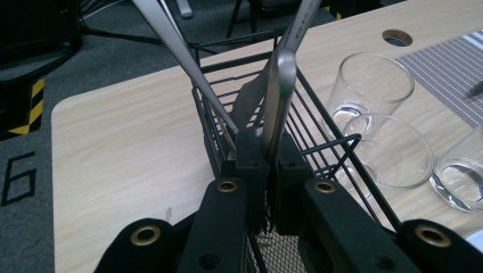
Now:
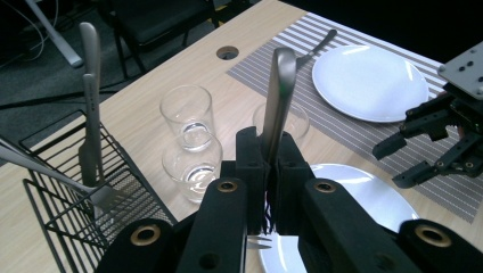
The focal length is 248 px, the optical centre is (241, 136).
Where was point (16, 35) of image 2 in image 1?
out of view
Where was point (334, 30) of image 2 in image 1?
out of view
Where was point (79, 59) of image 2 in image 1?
[189, 11]
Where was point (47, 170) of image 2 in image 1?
[211, 93]
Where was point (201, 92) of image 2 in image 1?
[392, 69]
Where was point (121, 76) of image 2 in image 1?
[222, 39]
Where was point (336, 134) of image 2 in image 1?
out of view
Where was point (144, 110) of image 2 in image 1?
hidden
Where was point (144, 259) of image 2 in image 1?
on the gripper
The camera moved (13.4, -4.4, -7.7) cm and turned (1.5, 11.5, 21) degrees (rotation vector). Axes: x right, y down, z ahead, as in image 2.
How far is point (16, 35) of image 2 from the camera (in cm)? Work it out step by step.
Match in image 1: out of view, so can't triangulate
Estimated depth ≈ 152.4 cm
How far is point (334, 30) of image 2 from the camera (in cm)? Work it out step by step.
Match in image 1: out of view, so can't triangulate
Estimated depth ≈ 56.5 cm
